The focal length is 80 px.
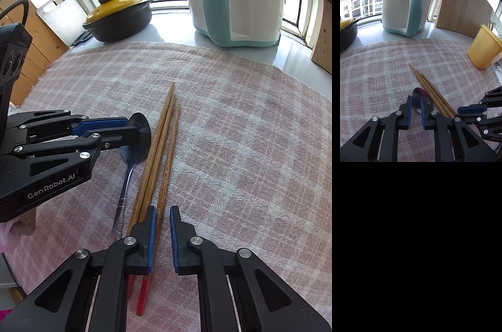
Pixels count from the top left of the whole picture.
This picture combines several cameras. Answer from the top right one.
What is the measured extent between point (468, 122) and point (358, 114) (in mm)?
186

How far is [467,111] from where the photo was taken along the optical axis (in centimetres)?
11.6

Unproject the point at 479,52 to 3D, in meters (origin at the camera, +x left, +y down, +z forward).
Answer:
(-0.196, -0.090, 0.188)

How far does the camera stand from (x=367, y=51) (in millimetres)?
152

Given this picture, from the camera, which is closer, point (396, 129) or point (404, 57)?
point (396, 129)

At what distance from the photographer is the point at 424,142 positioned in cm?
9.8

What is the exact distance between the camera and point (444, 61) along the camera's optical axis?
0.191m

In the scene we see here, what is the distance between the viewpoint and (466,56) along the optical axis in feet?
0.786

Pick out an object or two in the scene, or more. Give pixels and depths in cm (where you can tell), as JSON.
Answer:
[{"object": "metal spoon", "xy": [416, 98], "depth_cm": 12.3}, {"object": "yellow utensil holder", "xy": [485, 49]}, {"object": "wooden board", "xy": [463, 16]}, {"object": "cloth", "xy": [365, 77], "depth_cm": 12.3}]

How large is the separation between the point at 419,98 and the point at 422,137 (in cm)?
6.7

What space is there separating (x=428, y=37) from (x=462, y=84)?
188 mm

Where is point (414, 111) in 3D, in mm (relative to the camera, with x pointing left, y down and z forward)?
(9, 51, 120)

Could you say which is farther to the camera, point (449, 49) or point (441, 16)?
point (441, 16)

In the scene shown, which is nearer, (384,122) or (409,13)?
(384,122)

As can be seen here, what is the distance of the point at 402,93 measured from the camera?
5.08 inches

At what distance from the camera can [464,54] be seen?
0.239 meters

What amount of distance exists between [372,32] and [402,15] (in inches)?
5.57

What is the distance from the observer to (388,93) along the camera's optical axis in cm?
12.3
